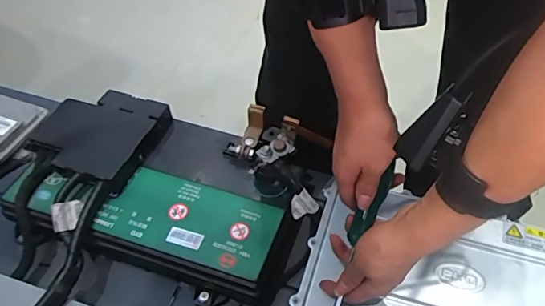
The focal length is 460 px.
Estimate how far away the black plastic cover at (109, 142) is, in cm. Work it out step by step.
Edge pixels: (30, 138), (171, 115)
Real span ~ 19.7 cm
Span in the image = sqrt((171 - 30)**2 + (138 - 115)**2) = 143 px
Depth = focal length * real span / span in the image = 460 * 19.7 / 143 = 63.4 cm
